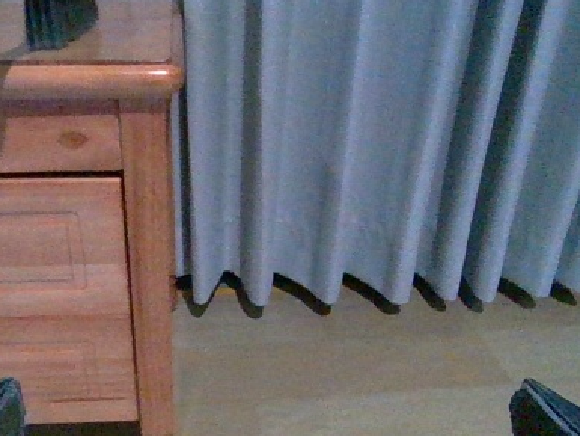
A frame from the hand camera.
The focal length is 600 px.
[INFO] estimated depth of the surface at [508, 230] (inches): 38
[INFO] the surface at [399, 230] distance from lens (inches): 37
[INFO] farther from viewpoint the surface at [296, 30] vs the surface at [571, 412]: surface at [296, 30]
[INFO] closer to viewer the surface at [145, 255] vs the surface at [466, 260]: surface at [145, 255]
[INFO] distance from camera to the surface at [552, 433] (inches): 4
